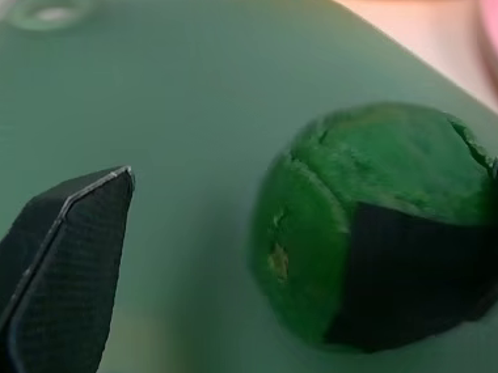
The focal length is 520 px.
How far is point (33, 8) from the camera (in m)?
0.22
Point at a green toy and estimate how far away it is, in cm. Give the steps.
Pixel: (408, 159)
Opposite edges: (352, 109), (398, 344)
Apparent size = sqrt((398 - 352)**2 + (344 - 109)**2) = 239 px
True size ~ 5.0 cm
Distance = focal length * true size / apparent size = 520 * 5.0 / 239 = 10.9 cm
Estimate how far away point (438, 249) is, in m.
0.10
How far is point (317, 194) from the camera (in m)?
0.10
